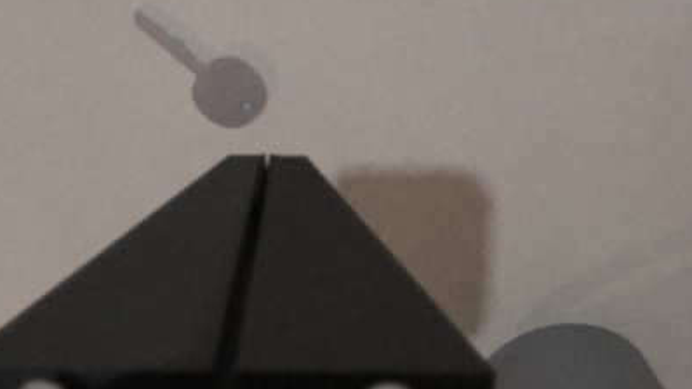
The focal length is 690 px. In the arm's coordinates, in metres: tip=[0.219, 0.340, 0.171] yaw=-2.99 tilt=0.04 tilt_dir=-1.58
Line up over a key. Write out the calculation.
Key: pixel (214, 79)
Going straight down, the gripper lands at: (292, 23)
Offset right in the image ≈ -0.029 m
Offset up in the image ≈ -0.021 m
Image right, in the arm's axes = (cos(yaw), sin(yaw)) = (cos(-2.99), sin(-2.99)) = (-0.989, -0.151)
Image up, in the arm's axes = (-sin(yaw), cos(yaw)) = (0.151, -0.989)
Move = offset right · image right + offset up · image up = -0.029 · (-0.989, -0.151) + (-0.021) · (0.151, -0.989) = (0.026, 0.025) m
New position = tip + move = (0.219, 0.340) + (0.026, 0.025) = (0.245, 0.365) m
Distance to move = √(0.026² + 0.025²) = 0.036 m
Lined up before the move (within 0.02 m)? 0.036 ≥ 0.02, so no
